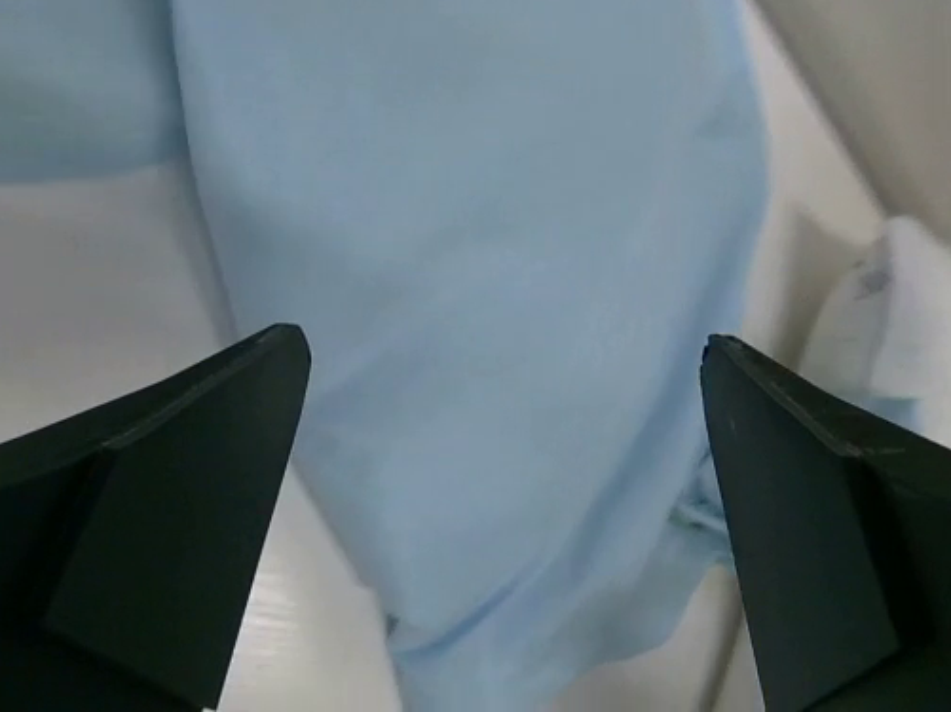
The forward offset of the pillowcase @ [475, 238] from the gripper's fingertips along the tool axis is 17.2 centimeters.
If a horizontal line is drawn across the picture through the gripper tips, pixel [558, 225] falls above it.
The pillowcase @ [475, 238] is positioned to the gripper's left.
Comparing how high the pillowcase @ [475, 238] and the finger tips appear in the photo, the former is higher.
